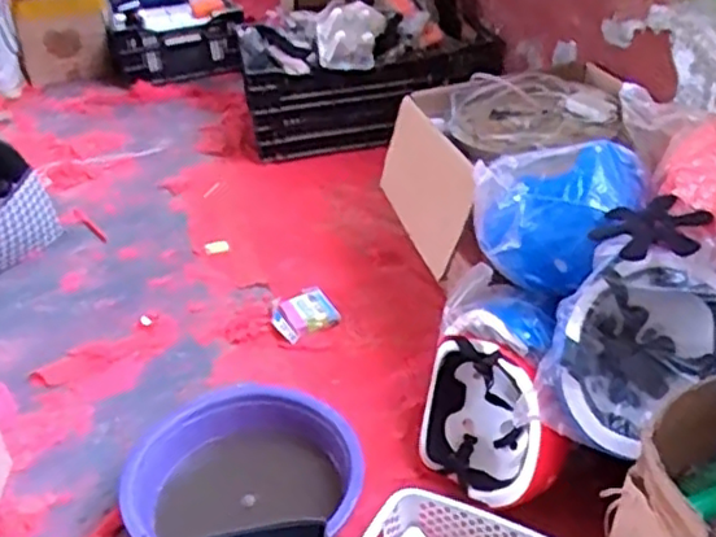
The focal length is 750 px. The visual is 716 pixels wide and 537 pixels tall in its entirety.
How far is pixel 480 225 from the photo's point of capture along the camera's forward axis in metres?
0.97

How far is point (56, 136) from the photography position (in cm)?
228.9

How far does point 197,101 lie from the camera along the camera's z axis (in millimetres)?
2301

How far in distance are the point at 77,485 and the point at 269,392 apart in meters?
0.32

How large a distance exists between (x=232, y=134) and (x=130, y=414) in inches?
40.91

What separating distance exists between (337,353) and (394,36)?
938 millimetres

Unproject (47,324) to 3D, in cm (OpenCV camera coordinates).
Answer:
(-59.7, 10.8, 144.9)

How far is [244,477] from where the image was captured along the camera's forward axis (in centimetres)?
106.7

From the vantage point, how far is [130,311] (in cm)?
142.8

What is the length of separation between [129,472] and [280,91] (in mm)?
1075

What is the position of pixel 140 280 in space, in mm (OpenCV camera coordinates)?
(-440, 25, 1526)

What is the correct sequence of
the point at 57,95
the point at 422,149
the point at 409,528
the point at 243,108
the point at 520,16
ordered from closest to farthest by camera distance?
1. the point at 409,528
2. the point at 422,149
3. the point at 520,16
4. the point at 243,108
5. the point at 57,95

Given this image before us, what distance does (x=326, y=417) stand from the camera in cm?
98.0

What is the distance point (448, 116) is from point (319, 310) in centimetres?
41.1

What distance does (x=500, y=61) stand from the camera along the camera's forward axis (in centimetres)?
188.5

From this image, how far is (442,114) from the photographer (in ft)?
4.44

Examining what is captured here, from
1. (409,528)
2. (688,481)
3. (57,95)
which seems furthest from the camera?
(57,95)

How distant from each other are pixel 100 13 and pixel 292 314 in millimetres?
1459

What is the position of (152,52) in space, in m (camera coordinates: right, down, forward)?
(-0.615, -0.646, 2.254)

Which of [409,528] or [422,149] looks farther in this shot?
[422,149]

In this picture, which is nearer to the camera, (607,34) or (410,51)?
(607,34)

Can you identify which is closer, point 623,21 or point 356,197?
point 623,21

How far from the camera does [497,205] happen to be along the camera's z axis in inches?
36.26
